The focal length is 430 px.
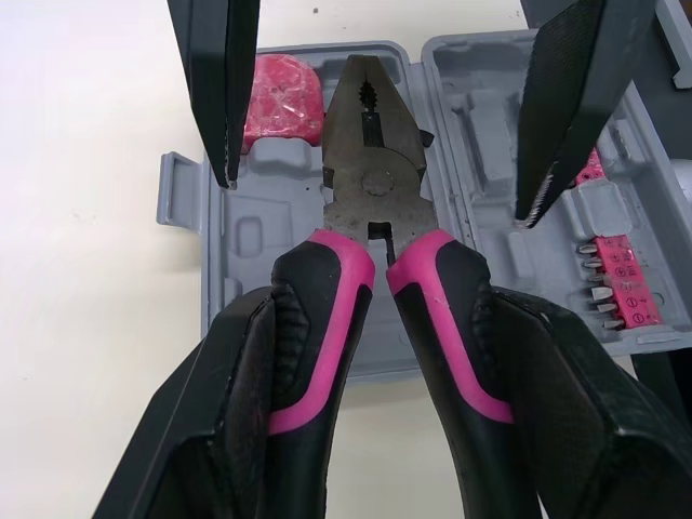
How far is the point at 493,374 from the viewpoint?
7.6cm

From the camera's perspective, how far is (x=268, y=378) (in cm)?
7.4

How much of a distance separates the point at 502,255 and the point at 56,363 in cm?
22.6

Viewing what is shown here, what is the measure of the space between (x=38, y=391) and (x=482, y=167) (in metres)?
0.25

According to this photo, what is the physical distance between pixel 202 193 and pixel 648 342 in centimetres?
22.4

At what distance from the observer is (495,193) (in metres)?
0.23

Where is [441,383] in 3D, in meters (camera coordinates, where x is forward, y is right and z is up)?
(0.078, 0.017, -0.022)

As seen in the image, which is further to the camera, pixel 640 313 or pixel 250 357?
pixel 640 313

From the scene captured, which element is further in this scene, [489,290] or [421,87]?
[421,87]

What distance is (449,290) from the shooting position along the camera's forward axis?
8.4 centimetres

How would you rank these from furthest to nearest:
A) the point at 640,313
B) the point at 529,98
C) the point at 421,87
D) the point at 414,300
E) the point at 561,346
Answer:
the point at 421,87 > the point at 640,313 > the point at 529,98 > the point at 414,300 > the point at 561,346

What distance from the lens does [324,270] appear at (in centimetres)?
8.7

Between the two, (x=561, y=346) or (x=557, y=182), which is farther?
(x=557, y=182)

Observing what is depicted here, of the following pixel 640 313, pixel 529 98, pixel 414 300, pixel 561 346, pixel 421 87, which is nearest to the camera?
pixel 561 346

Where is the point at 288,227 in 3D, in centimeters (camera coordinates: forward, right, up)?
(21.8, -3.1, 1.8)

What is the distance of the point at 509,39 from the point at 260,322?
0.25 m

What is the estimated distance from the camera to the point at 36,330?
0.670ft

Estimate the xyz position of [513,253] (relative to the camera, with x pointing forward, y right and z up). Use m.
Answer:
(0.216, 0.084, 0.005)

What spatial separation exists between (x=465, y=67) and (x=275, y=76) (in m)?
0.12

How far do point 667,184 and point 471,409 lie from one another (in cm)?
21.6

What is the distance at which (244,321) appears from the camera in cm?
7.7

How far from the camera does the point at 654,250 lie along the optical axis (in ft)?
0.72

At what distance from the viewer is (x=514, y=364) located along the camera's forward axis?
0.08 metres
